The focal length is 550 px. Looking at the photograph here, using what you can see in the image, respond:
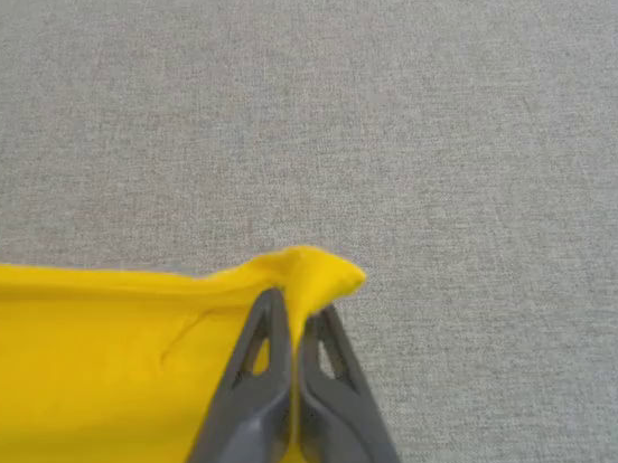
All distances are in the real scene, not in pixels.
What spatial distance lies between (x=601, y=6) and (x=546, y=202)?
128 millimetres

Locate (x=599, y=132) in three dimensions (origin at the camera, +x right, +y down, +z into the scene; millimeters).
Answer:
(116, -39, 230)

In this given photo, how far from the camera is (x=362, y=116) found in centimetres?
23.6

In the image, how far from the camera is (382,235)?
20.4 centimetres

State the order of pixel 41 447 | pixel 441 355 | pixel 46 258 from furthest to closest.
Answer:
1. pixel 46 258
2. pixel 441 355
3. pixel 41 447

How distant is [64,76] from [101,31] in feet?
0.116

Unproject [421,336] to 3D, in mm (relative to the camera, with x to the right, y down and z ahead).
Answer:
(37, 34, 183)

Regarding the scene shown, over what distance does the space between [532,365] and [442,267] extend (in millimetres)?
42

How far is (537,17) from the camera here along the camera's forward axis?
271 mm

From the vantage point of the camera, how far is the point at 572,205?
0.692ft

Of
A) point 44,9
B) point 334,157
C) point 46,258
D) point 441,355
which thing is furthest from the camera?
point 44,9

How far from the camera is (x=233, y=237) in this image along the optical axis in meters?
0.205

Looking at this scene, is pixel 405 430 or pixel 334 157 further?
pixel 334 157

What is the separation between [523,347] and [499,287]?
21 mm

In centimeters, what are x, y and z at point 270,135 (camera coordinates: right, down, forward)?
(-1.6, -4.0, 23.2)

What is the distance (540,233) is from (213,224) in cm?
11.9

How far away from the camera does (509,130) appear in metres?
0.231

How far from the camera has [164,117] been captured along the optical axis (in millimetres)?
239

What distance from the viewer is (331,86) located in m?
0.247

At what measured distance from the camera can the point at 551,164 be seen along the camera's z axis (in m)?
0.221

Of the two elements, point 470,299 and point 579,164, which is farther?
point 579,164

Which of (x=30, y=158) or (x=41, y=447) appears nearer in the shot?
(x=41, y=447)

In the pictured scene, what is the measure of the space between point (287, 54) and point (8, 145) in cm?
13.1
